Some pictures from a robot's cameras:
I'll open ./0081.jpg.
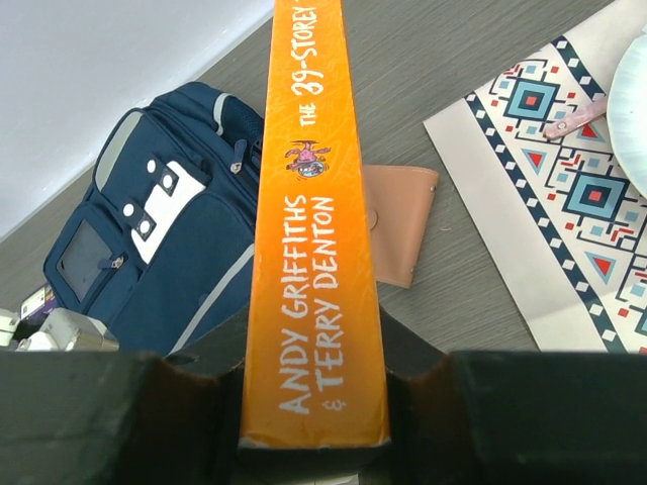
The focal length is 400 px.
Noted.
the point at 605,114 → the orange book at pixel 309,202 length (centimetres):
32.0
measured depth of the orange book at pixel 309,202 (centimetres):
7.6
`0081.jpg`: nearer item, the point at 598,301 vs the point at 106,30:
point at 598,301
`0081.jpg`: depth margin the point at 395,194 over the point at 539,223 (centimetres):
4.9
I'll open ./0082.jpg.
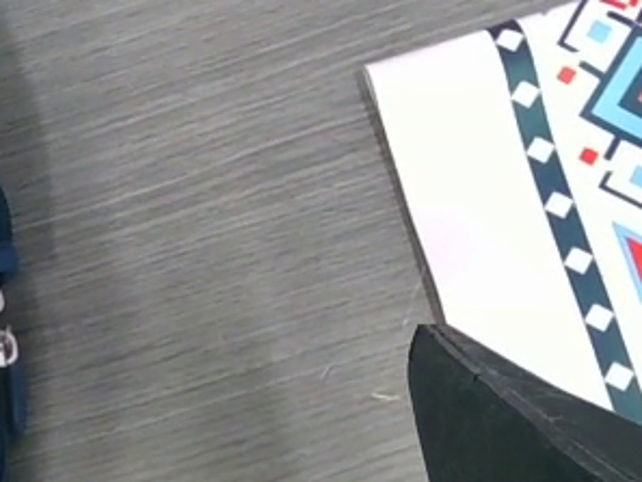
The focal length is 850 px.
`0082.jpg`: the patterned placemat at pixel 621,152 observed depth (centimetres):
28.0
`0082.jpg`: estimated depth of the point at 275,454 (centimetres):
26.2
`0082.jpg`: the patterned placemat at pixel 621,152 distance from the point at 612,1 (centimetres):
4.8
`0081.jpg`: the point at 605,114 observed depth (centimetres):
29.6
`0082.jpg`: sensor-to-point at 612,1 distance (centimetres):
28.3
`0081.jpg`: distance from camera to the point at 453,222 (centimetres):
33.9
